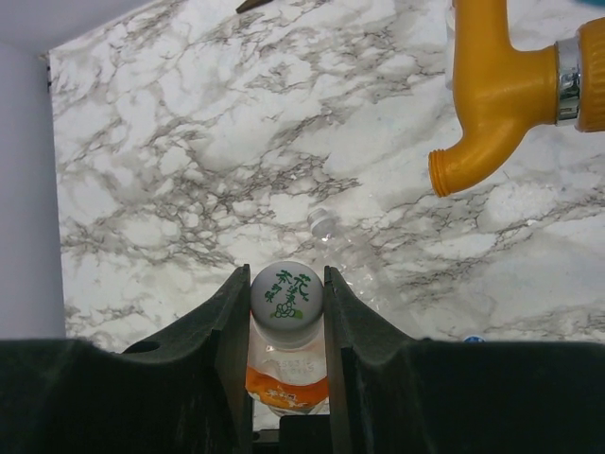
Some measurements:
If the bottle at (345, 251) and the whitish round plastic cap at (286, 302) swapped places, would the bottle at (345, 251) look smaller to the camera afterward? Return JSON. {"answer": "no"}
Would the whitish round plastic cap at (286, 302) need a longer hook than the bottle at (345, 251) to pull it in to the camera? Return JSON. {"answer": "no"}
